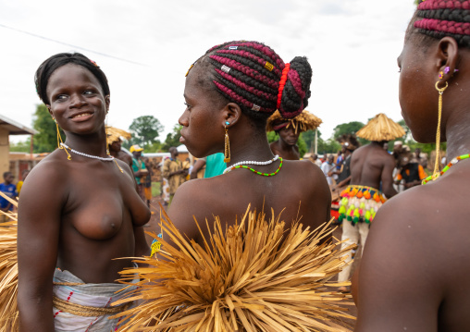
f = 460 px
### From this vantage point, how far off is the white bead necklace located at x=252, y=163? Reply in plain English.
102.2 cm or so.

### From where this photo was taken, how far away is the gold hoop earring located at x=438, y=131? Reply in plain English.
74.3 cm, roughly.

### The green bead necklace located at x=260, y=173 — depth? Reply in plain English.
101.7 cm.

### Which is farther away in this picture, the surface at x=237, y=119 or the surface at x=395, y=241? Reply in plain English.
The farther one is the surface at x=237, y=119.

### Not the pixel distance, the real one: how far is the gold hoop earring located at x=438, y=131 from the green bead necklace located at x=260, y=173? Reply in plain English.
That's roughly 39.2 cm.

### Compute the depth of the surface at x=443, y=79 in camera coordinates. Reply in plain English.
That's 71.4 cm.

